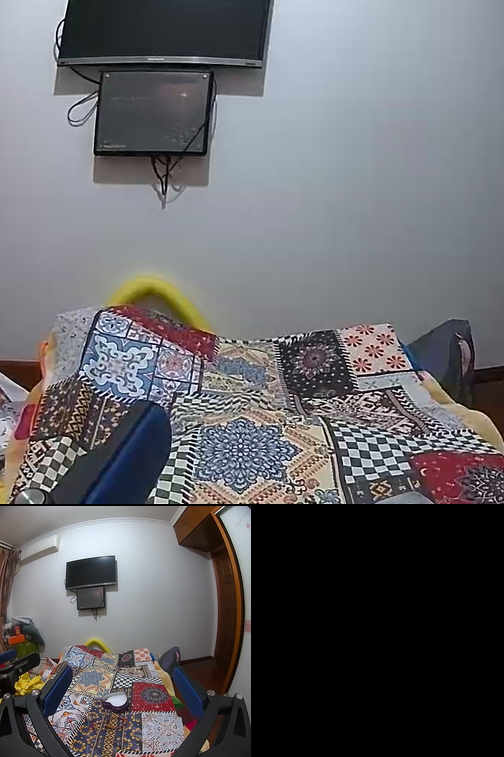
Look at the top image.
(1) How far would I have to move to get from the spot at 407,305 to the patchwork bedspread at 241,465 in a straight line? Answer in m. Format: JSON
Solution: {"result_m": 1.42}
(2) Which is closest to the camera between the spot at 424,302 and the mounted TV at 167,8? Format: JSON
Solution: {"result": "mounted TV at 167,8"}
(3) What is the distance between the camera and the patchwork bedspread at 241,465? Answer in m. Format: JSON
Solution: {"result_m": 0.49}
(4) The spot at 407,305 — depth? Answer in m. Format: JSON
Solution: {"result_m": 1.75}
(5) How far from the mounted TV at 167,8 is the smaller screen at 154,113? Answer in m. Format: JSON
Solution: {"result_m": 0.37}
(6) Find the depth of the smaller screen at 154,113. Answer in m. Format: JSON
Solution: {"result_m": 1.45}
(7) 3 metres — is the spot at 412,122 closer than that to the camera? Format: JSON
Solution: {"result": true}
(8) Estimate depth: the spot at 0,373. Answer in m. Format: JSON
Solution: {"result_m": 0.95}
